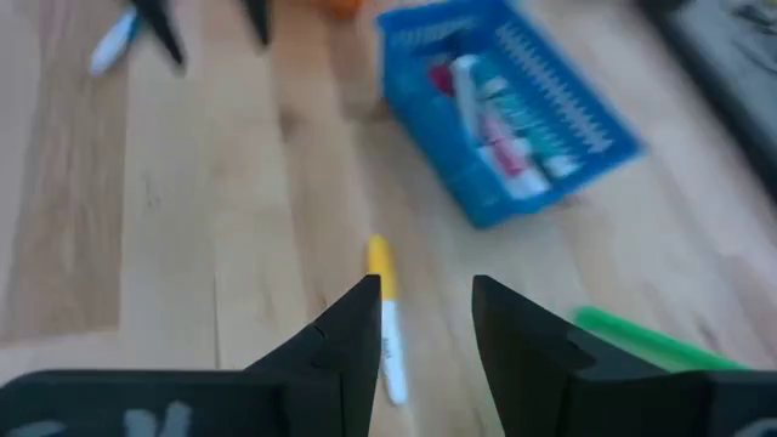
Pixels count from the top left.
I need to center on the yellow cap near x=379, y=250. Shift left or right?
left
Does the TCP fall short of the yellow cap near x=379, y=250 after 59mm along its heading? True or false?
True
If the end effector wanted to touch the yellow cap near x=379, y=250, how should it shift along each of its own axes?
18mm to the left, 38mm down, 107mm forward
